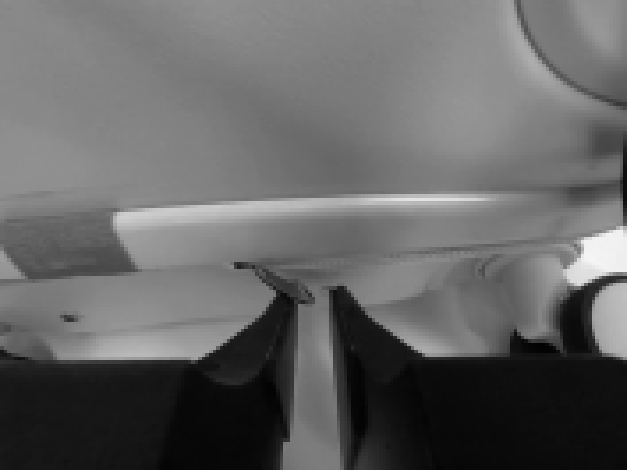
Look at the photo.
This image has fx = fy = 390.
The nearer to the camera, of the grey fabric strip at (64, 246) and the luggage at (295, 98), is the luggage.
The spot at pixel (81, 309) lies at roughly 6.5 inches from the camera.
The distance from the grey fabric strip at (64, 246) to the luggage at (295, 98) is 2.6 inches.
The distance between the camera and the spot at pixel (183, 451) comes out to 1.3 inches.
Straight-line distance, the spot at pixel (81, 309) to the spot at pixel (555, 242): 7.1 inches.
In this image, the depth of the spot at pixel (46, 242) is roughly 3.5 inches.
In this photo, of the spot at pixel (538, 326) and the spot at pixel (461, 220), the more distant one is the spot at pixel (538, 326).
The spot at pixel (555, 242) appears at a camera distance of 4.2 inches.
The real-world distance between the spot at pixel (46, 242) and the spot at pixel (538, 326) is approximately 6.7 inches.
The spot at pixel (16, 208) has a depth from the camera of 3.4 inches.
